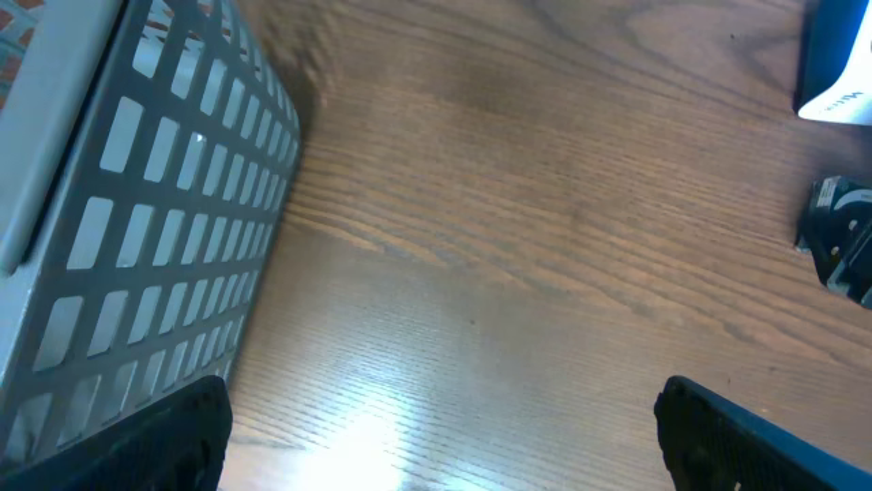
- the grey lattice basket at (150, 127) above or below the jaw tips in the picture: above
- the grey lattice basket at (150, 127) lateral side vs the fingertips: left
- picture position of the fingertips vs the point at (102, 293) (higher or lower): lower
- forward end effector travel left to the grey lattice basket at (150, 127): 10.4 cm
